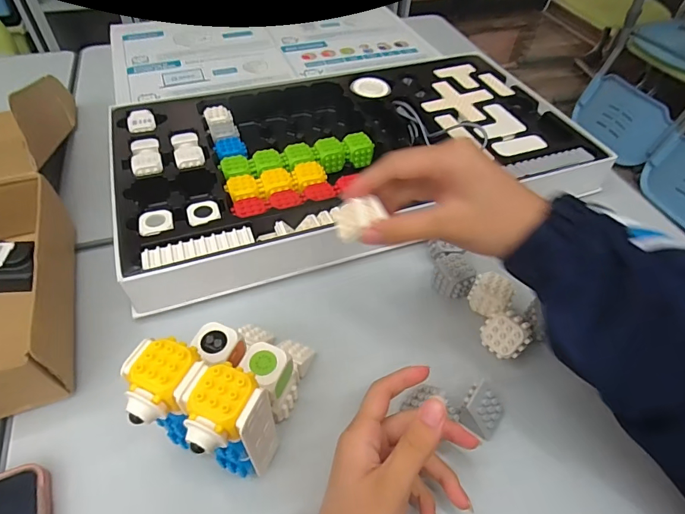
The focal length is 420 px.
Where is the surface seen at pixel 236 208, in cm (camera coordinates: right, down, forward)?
(-10.7, -4.9, 42.4)

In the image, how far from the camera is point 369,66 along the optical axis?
0.70m

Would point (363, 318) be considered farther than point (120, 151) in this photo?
No

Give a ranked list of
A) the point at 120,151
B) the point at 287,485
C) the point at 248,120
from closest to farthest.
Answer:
the point at 287,485 → the point at 120,151 → the point at 248,120

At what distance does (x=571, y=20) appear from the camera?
7.544 feet

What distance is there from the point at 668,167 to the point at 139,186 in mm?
1658

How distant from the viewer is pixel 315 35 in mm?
776

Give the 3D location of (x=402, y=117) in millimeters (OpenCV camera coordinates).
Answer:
(81, -188, 568)

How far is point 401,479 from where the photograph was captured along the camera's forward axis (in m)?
0.24

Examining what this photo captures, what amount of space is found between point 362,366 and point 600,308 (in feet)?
0.63

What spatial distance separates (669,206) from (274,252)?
5.133ft

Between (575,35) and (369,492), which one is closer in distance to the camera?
(369,492)

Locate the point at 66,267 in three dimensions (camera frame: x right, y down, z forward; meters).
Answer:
(-0.258, 0.010, 0.394)

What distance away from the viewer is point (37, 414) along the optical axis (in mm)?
334

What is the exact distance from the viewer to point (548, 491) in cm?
31.4

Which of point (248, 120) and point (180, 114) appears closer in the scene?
point (180, 114)

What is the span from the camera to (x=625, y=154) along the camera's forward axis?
1.55 metres

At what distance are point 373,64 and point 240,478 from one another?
640mm

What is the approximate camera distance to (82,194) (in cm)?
50.1

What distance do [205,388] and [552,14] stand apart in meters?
2.88

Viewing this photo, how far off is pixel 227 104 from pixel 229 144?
83mm

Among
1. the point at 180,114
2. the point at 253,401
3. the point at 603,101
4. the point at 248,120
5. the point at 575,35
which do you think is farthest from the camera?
the point at 575,35

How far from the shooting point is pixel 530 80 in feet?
7.08
